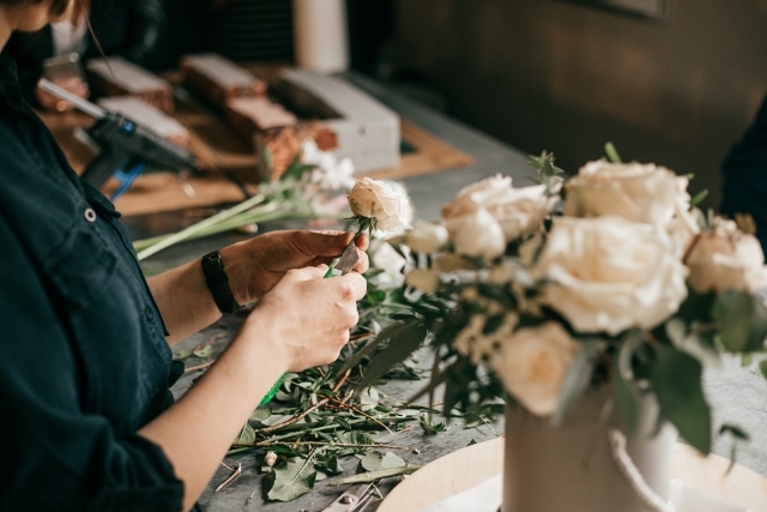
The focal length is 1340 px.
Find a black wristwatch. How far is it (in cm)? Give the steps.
Pixel: (218, 282)
Edge pixels: (207, 253), (230, 312)
Size in pixels = √((230 - 207)² + (312 - 253)²) = 63 px
Actual size ≈ 6.1 cm
Distance = focal length × actual size / size in pixels = 1340 × 6.1 / 63 = 129.7 cm
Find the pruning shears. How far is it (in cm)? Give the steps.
Pixel: (332, 271)
Edge pixels: (263, 405), (354, 240)
Size in pixels = √((354 - 263)² + (405 - 240)²) = 188 px
Actual size ≈ 17.3 cm
Distance = focal length × actual size / size in pixels = 1340 × 17.3 / 188 = 123.3 cm
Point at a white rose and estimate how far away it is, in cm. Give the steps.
Pixel: (610, 273)
Edge pixels: (536, 261), (686, 287)
Size in pixels = √((686 - 536)² + (287 - 261)²) = 152 px
Actual size ≈ 10.0 cm
Distance = focal length × actual size / size in pixels = 1340 × 10.0 / 152 = 88.2 cm
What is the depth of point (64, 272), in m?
1.008
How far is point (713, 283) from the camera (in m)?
0.912
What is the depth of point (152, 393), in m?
1.102
